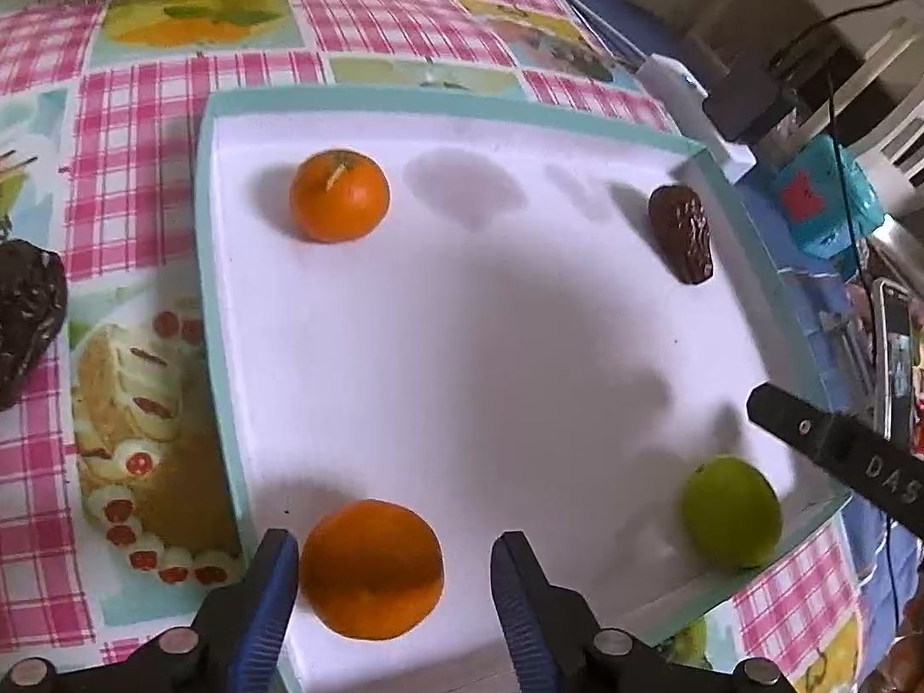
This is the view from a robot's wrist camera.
Suppose another picture is butted against this photo's right edge. Is the green fruit @ column 731, row 510 nearer that shared border than the opposite edge?
a. no
b. yes
Answer: b. yes
Which is horizontally closer to the left edge of the image, the orange @ column 369, row 559 or the green fruit @ column 731, row 510?
a. the green fruit
b. the orange
Answer: b. the orange
